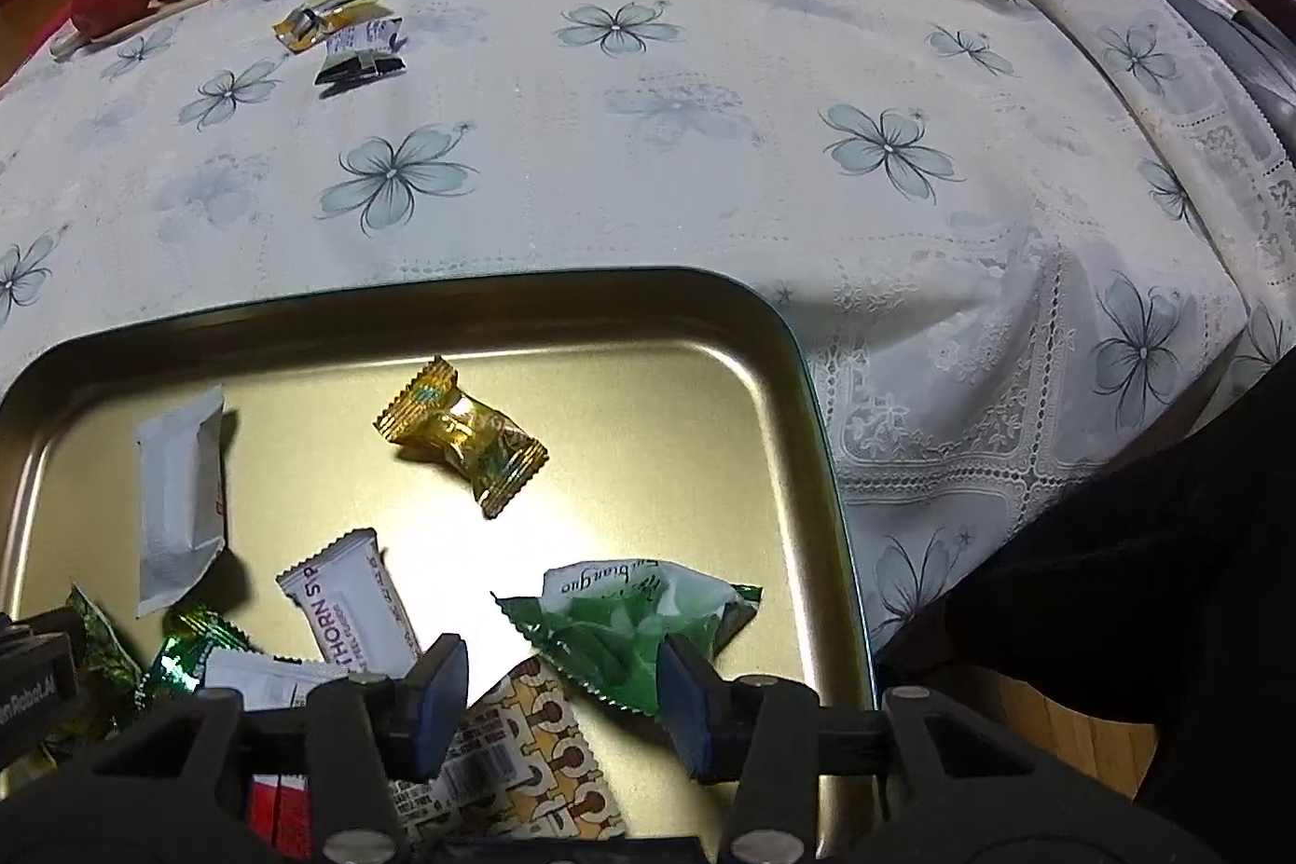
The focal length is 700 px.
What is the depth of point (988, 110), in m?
0.318
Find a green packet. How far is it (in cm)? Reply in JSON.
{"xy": [599, 618], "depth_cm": 15.8}
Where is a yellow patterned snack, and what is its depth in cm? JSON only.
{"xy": [434, 417], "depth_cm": 22.3}
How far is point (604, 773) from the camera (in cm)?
18.5
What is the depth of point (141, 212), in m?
0.314
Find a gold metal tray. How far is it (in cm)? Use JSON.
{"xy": [667, 395], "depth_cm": 23.7}
